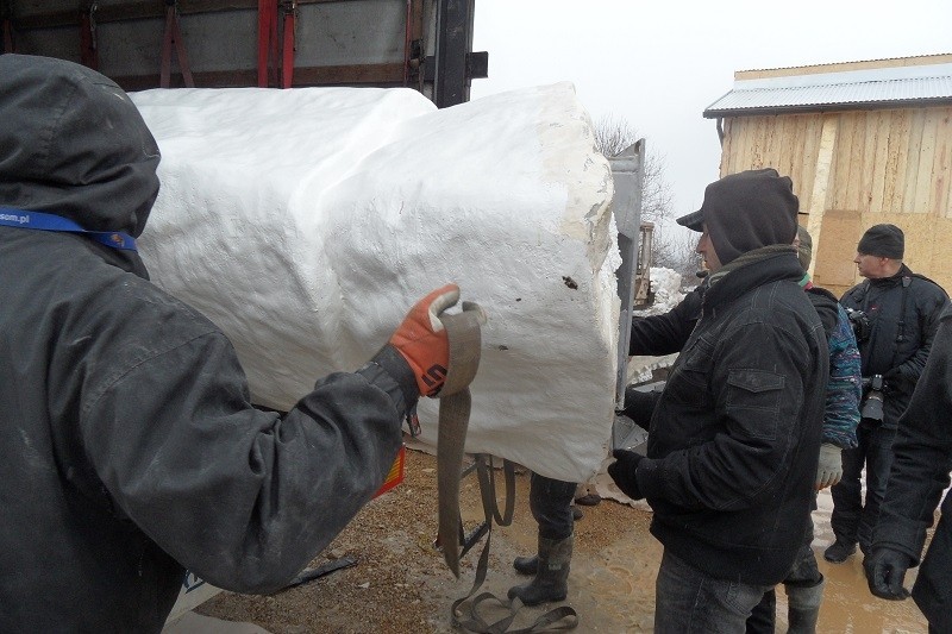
Give an estimate of the distance between the rubber boot seen at (547, 573) and the dark trousers seen at (851, 484). 1.75 m.
Jaw opening for the orange work glove seen at (426, 339)? 0.11 m.
What's the depth to the dark trousers seen at (851, 484)? 4.47 m.
